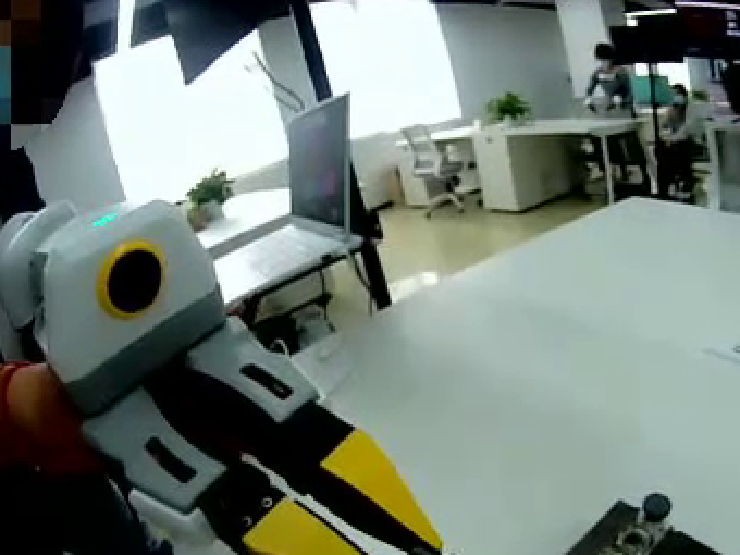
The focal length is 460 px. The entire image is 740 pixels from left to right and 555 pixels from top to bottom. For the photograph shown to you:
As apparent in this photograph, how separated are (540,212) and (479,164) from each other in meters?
0.695

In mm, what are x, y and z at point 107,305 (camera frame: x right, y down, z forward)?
(-90, 5, 141)

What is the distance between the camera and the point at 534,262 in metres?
0.777

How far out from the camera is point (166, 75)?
3.832m

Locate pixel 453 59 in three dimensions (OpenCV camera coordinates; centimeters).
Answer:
(91.7, -266.3, 507.9)

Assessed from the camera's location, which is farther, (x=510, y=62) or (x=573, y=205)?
(x=510, y=62)

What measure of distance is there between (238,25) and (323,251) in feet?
1.511

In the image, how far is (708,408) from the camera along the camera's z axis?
340 millimetres

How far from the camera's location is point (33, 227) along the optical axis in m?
0.147

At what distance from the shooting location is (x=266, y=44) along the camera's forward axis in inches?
164.64

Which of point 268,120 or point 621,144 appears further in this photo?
point 268,120

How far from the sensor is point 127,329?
0.149 m

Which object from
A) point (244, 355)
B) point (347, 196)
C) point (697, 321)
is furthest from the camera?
point (347, 196)

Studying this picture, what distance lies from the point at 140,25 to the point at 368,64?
242.3 centimetres

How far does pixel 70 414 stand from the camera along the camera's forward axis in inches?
6.90

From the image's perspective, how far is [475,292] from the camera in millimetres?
714

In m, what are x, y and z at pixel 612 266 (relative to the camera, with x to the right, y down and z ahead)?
(0.394, -0.031, 0.687)

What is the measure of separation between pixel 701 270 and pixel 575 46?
5878mm

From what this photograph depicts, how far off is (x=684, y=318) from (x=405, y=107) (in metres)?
4.887

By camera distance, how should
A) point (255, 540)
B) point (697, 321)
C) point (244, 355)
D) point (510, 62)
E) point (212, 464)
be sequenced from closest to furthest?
1. point (255, 540)
2. point (212, 464)
3. point (244, 355)
4. point (697, 321)
5. point (510, 62)

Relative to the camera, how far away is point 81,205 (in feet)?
12.088

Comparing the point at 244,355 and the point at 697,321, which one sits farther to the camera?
the point at 697,321

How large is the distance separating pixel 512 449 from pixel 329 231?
1.736 ft
